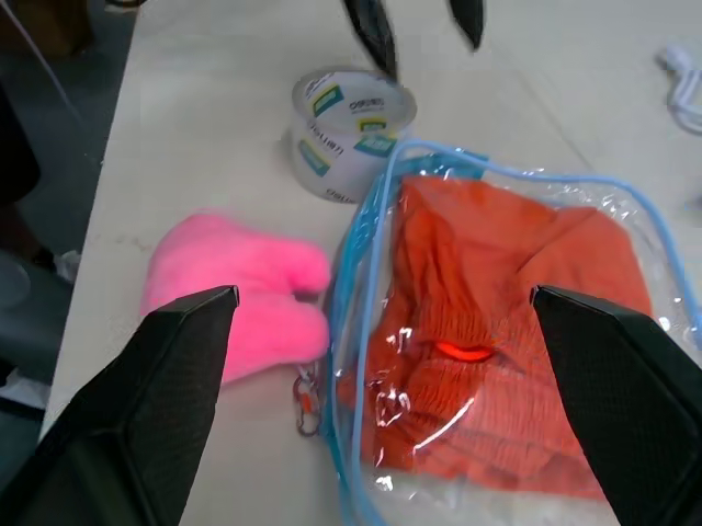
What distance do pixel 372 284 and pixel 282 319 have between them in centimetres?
5.9

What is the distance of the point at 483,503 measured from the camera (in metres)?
0.20

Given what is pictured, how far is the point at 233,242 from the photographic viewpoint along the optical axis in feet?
0.68

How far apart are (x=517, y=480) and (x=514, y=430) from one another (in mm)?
22

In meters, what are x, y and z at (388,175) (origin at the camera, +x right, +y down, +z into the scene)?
(0.028, -0.054, 0.276)

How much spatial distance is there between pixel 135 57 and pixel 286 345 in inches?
14.25

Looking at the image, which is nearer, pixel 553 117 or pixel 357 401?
pixel 357 401

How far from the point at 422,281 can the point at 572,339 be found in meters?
0.15

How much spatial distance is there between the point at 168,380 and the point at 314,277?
163mm

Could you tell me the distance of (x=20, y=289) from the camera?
395 mm

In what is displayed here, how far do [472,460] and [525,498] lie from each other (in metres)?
0.03

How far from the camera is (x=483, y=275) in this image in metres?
0.24

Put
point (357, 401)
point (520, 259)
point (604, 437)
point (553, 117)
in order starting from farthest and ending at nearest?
1. point (553, 117)
2. point (520, 259)
3. point (357, 401)
4. point (604, 437)

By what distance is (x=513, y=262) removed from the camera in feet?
0.83

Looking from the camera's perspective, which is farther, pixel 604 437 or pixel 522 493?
pixel 522 493

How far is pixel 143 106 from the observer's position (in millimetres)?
372

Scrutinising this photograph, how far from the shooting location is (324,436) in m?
0.21

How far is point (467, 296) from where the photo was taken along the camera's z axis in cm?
23.3

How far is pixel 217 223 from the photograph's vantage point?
21.8cm

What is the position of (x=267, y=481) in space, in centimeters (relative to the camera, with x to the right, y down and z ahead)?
(-3.7, 10.6, 20.6)

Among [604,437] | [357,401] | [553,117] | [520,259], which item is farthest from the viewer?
[553,117]

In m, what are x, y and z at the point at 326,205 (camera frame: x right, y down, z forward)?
(-0.014, -0.040, 0.314)

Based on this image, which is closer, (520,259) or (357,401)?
(357,401)
